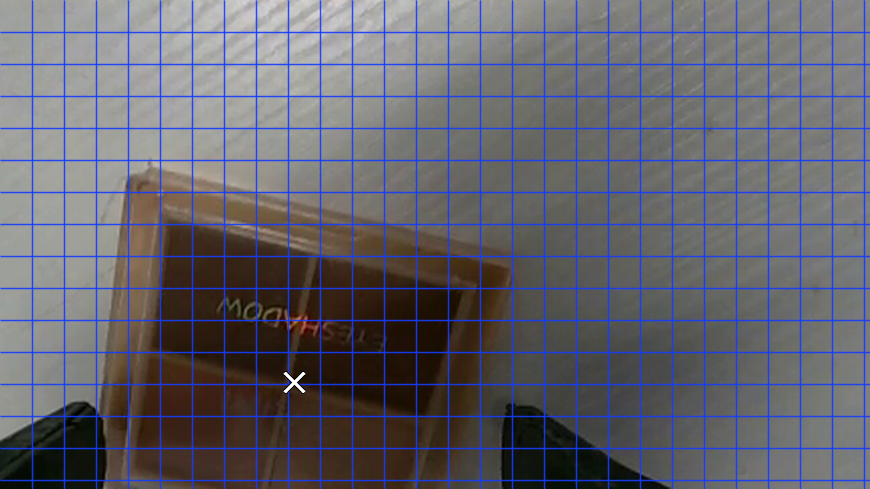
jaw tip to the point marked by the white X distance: 0.3 inches
